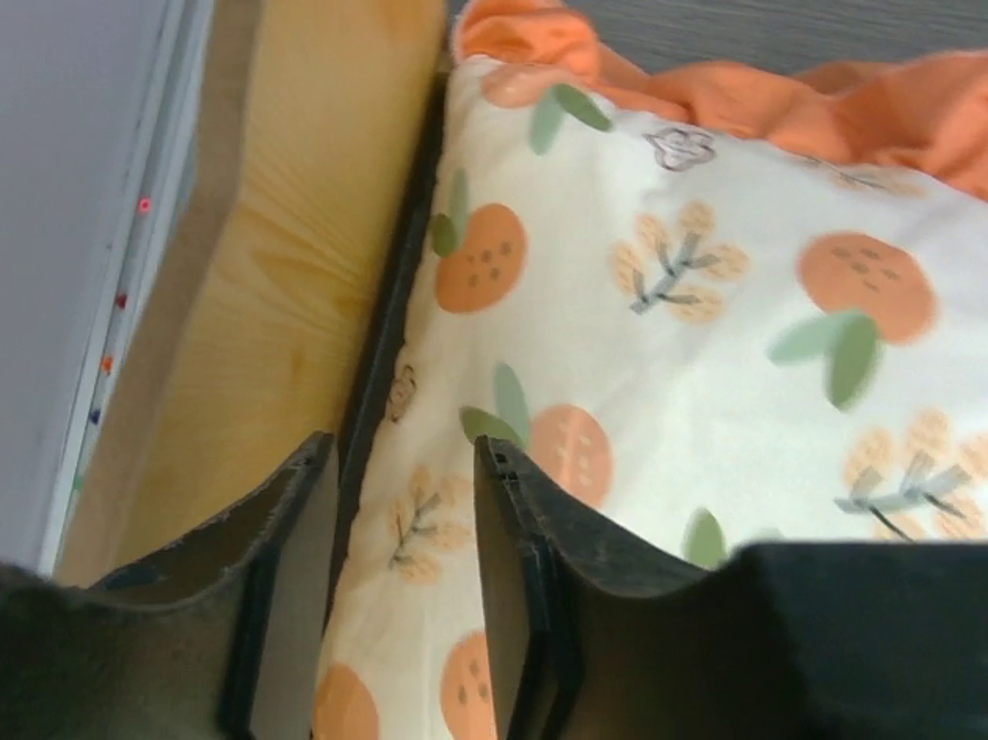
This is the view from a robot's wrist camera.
The orange ruffle at 955,113 is at a depth of 235 mm.
Laterally, the orange ruffle at 955,113 lies away from the gripper tips by 190 mm to the right.
